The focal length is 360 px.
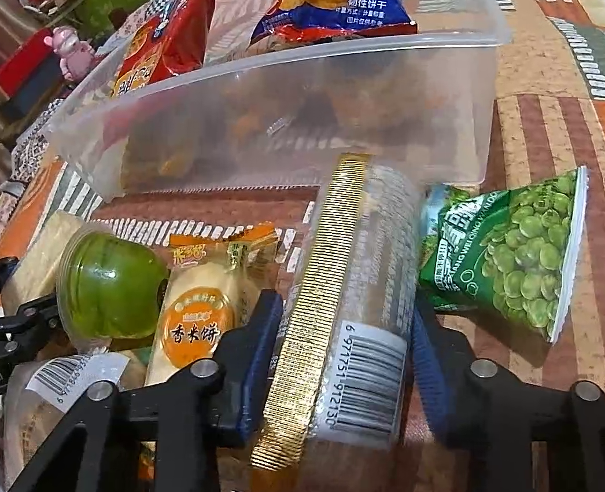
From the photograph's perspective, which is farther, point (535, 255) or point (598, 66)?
point (598, 66)

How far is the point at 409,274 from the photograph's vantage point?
106 mm

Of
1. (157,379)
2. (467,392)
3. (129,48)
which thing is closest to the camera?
(467,392)

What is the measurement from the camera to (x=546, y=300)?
8.5 cm

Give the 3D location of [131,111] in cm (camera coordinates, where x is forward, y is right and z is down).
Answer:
(14.6, -8.2, -6.1)

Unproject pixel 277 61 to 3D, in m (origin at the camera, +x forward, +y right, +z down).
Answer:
(0.108, -0.009, -0.061)

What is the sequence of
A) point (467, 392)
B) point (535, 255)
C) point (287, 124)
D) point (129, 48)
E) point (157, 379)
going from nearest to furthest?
point (467, 392), point (535, 255), point (157, 379), point (287, 124), point (129, 48)

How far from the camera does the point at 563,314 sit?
82 millimetres

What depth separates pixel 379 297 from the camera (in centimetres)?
9.8

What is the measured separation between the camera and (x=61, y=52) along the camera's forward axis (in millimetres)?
804

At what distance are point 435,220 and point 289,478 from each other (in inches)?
3.92

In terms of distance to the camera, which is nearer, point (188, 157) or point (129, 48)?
point (188, 157)

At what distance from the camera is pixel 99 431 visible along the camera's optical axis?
0.197 ft

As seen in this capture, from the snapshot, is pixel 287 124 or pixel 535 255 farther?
pixel 287 124

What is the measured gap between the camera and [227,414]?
0.071 metres

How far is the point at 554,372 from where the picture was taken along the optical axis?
0.289ft

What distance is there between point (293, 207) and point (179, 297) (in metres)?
0.067

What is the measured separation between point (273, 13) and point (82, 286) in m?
0.147

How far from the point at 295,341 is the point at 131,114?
0.129 metres

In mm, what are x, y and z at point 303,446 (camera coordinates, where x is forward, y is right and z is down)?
(80, -1, 50)

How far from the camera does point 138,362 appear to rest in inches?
4.99

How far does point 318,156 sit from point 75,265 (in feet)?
0.375

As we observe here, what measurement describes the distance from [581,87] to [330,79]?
5.92 inches
